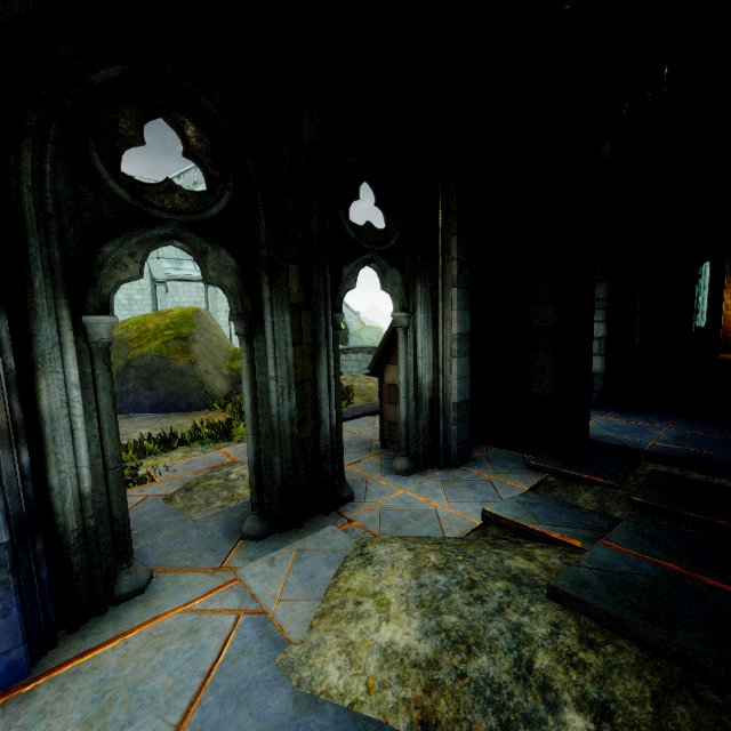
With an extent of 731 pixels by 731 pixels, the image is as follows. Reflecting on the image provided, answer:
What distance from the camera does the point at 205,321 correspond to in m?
14.2

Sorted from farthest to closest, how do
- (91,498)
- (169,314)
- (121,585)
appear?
(169,314) > (121,585) > (91,498)

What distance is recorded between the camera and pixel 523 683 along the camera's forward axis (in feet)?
6.39

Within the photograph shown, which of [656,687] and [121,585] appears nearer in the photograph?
[656,687]

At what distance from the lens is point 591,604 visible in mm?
2158

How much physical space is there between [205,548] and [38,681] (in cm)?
136

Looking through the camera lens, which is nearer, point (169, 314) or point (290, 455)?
point (290, 455)

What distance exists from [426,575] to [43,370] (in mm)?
2984

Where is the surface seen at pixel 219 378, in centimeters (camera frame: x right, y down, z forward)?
(-499, 45, 1252)

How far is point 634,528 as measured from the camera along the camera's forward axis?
3332mm

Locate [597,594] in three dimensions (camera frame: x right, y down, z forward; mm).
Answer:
(1437, 1416, 2260)

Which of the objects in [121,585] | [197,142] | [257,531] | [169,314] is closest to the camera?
[121,585]

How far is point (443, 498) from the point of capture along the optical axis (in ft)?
14.3

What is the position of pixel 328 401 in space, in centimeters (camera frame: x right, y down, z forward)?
(-41, 40, 402)

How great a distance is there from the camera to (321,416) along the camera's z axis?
12.7ft

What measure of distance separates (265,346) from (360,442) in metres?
3.35

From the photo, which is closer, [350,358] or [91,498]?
[91,498]

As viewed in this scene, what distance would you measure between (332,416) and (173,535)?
6.62 feet

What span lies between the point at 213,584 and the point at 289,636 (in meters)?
0.92

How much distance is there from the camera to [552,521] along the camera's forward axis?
3570mm

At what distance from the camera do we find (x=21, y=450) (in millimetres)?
2270

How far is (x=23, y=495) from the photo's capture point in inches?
90.6

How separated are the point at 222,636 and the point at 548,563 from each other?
7.93 ft
